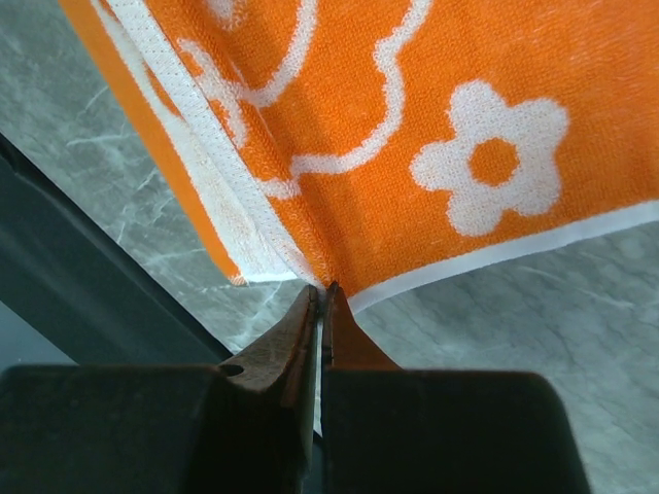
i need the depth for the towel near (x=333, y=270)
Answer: 14.1 centimeters.
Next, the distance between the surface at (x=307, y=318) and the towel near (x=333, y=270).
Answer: 3.6 centimeters.
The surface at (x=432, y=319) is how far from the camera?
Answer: 19.2 centimeters.
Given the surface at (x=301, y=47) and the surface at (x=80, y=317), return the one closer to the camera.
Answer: The surface at (x=301, y=47).
